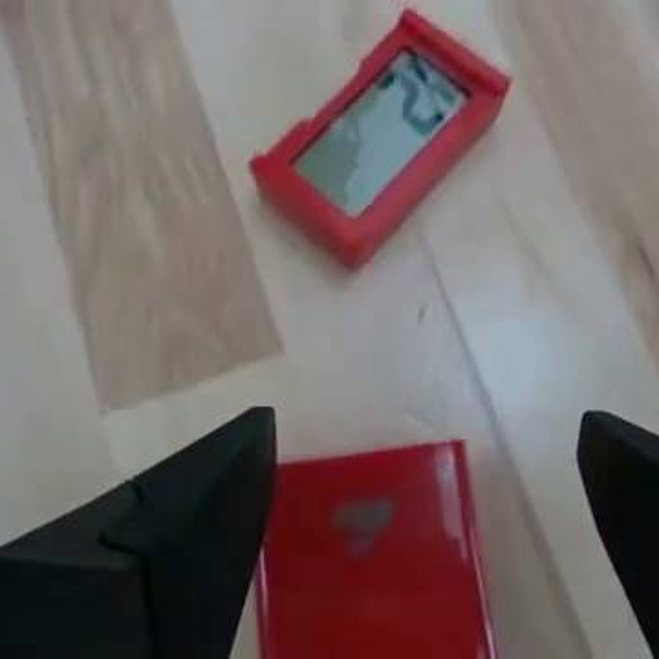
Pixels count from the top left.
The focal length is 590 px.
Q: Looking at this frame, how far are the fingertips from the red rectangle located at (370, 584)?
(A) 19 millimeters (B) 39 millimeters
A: B
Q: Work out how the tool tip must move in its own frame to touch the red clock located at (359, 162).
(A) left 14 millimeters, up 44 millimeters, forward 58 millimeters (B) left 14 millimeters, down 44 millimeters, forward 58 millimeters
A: A
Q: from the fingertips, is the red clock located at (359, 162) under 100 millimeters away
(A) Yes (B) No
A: A
